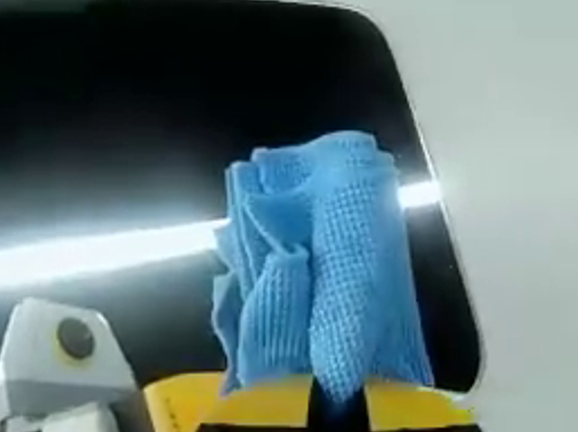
<question>For a 10 centimetres opening, is the crumpled blue cleaning cloth at [313, 266] narrow enough? (Y/N)</question>
<answer>Y</answer>
<question>Need depth of the crumpled blue cleaning cloth at [313, 266] from the camera. (in cm) Roughly is fine. Just the number.</question>
<answer>13</answer>
